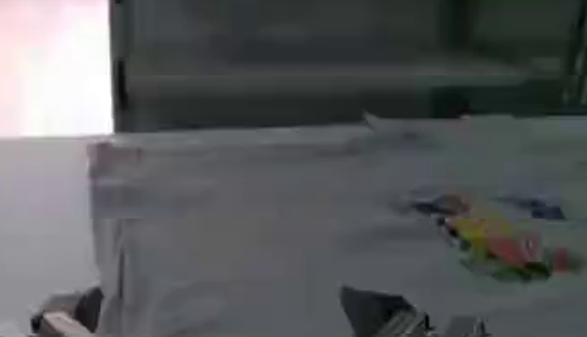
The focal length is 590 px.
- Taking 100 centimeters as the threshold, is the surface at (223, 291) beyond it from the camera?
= no
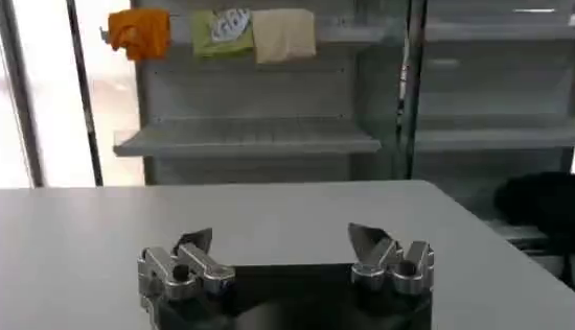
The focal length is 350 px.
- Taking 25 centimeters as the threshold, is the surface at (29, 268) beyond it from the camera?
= yes
